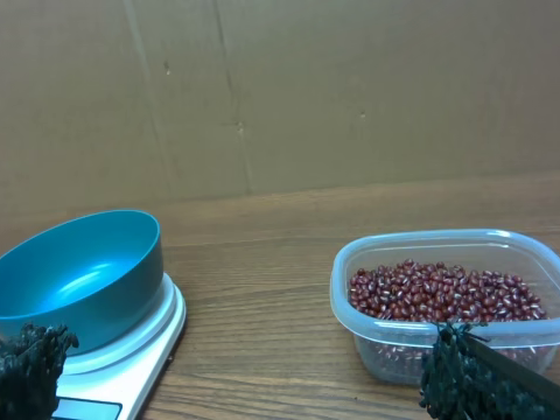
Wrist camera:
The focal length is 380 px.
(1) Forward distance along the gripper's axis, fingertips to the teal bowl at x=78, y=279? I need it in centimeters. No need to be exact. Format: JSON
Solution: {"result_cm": 27}
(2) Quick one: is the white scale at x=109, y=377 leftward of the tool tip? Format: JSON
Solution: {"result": true}
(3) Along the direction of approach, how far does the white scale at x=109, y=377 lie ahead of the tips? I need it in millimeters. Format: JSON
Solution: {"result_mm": 150}
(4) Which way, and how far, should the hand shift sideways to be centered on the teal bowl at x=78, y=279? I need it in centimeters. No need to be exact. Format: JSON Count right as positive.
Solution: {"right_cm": -19}
